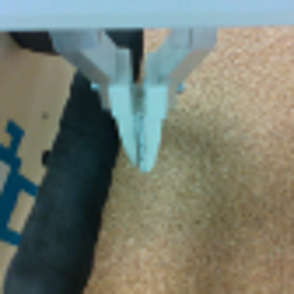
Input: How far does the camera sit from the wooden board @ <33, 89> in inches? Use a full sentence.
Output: The camera sees the wooden board @ <33, 89> at a depth of 9.3 inches.
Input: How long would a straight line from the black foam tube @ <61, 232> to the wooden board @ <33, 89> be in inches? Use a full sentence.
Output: Measured in 3D, the distance from the black foam tube @ <61, 232> to the wooden board @ <33, 89> is 4.9 inches.
